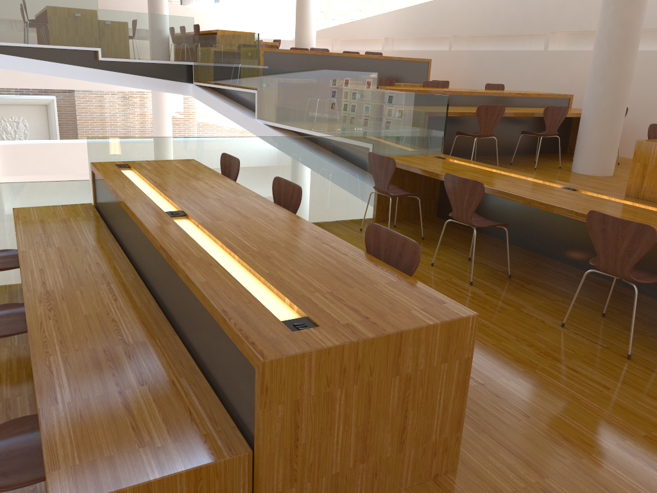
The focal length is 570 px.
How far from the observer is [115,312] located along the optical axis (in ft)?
8.04

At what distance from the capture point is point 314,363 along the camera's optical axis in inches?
61.8

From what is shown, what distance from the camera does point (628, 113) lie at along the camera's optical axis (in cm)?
763

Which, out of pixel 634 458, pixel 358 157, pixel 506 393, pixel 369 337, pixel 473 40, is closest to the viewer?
pixel 369 337

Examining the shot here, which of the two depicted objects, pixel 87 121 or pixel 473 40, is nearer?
pixel 473 40

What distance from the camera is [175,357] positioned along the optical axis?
6.91ft

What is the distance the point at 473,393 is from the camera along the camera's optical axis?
2515mm

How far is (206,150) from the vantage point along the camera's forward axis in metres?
4.53

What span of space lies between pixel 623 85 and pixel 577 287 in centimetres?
308

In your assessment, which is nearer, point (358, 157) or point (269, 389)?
point (269, 389)

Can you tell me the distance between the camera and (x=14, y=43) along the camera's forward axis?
8964mm

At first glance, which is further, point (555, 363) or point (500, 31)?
point (500, 31)

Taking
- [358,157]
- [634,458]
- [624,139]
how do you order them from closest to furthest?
[634,458]
[358,157]
[624,139]

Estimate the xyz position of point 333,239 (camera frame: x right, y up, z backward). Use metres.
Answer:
(0.02, 0.03, -2.57)

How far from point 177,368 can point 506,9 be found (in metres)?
9.07

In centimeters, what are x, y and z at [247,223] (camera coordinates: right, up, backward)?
(-39, 11, -276)

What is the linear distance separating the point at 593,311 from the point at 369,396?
2328mm

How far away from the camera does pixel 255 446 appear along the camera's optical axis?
160 cm

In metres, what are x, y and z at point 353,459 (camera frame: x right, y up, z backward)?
(0.08, -0.66, -1.75)

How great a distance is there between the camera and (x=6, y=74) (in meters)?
12.8

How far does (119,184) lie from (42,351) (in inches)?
61.4

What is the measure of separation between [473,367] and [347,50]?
1199 centimetres

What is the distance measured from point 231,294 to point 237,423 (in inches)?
16.2
